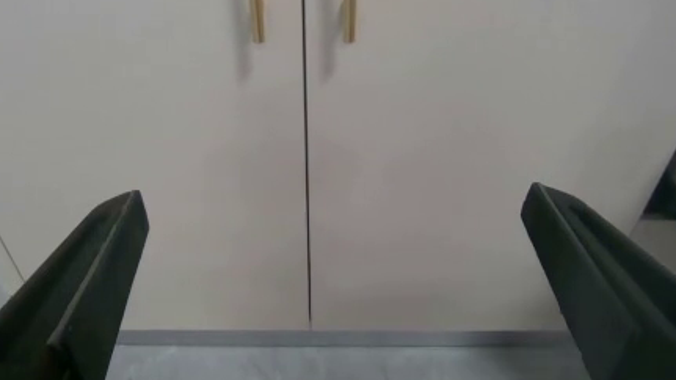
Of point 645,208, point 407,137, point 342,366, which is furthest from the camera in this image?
point 342,366

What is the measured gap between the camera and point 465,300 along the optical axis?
70.8 cm

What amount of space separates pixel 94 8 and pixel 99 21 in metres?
0.011

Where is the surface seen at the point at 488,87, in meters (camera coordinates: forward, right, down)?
(0.517, 0.144, -0.099)

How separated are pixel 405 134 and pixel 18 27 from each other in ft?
1.237

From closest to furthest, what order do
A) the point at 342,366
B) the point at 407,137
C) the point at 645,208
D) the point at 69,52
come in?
the point at 69,52
the point at 407,137
the point at 645,208
the point at 342,366

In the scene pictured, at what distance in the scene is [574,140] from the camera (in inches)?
22.12

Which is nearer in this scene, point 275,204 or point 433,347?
point 275,204

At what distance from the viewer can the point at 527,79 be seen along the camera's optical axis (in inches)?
20.31

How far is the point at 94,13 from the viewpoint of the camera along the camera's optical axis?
0.444 metres

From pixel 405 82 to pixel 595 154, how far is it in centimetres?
23.1

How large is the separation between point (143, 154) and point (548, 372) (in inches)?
26.55

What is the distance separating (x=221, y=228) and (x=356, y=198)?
16.3 cm

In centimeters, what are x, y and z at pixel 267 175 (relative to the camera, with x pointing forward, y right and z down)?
(56.2, -7.8, -1.6)

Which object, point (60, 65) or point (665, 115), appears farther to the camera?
point (665, 115)

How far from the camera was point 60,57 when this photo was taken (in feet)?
1.528

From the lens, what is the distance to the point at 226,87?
0.496 metres

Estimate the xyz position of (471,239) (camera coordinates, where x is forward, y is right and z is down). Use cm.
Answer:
(64.0, 16.1, 6.1)

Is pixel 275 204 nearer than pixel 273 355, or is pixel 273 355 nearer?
pixel 275 204

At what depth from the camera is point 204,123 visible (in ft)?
1.697

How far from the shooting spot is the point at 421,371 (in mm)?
789

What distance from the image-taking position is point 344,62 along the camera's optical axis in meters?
0.490

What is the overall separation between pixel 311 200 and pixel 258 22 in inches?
8.31
